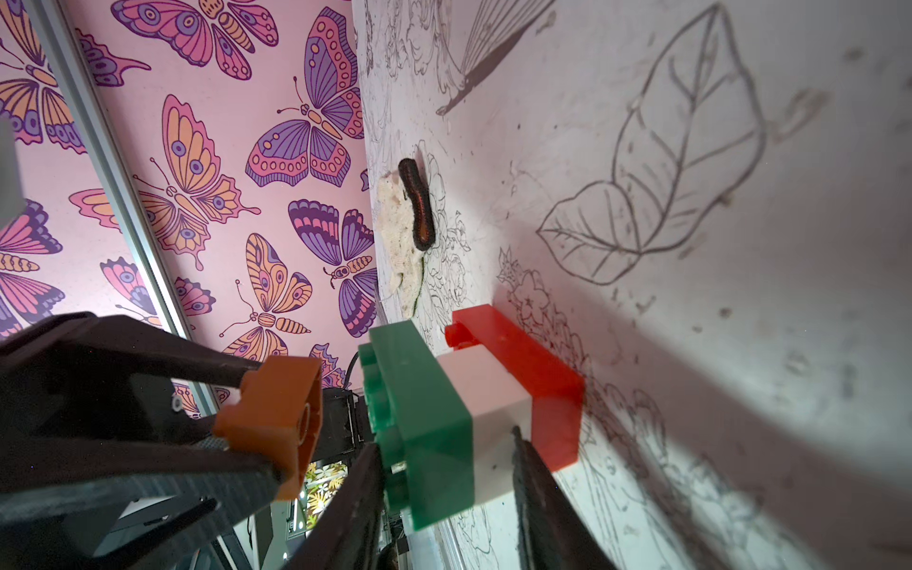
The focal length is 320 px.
i wonder if the green brick near 416,408 is wider than 1 centimetre
Answer yes or no.

Yes

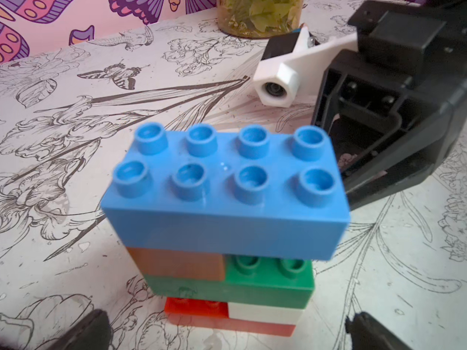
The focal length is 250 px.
i wonder if the blue brick near 206,191 is wider than 2 centimetres
Answer yes or no.

Yes

